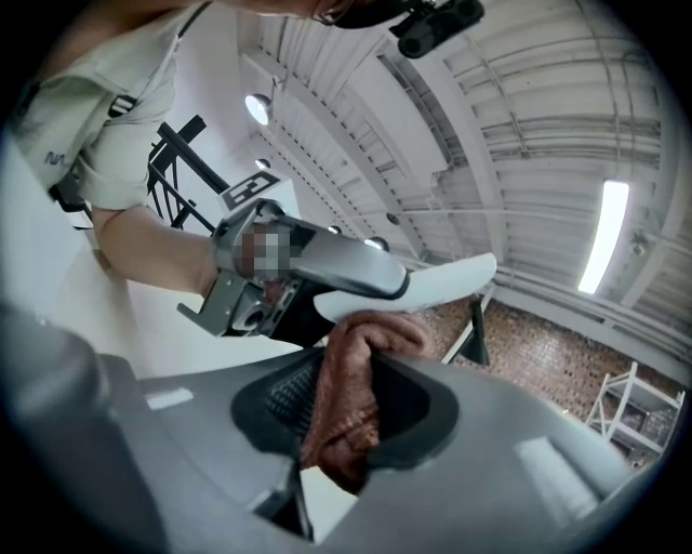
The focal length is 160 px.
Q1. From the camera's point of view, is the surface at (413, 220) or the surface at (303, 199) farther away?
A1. the surface at (303, 199)

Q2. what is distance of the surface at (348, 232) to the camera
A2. approx. 21.3 ft

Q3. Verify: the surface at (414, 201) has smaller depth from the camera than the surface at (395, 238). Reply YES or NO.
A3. YES

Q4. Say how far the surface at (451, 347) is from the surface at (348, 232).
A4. approx. 17.7 ft

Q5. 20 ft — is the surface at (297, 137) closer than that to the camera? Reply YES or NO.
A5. YES

